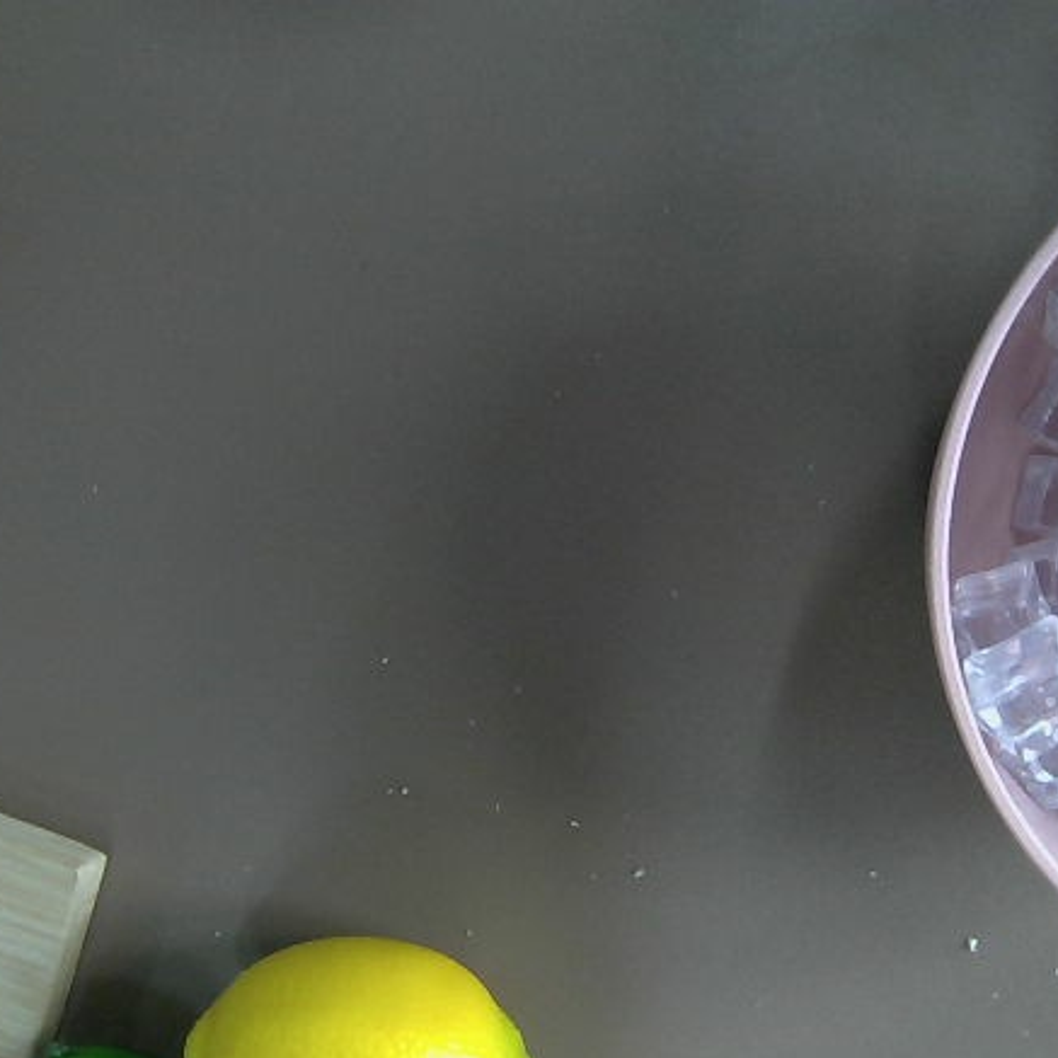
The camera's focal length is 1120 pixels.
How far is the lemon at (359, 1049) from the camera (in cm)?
30.1
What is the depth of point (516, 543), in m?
0.330
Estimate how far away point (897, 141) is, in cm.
31.3
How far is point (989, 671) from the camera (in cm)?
25.9
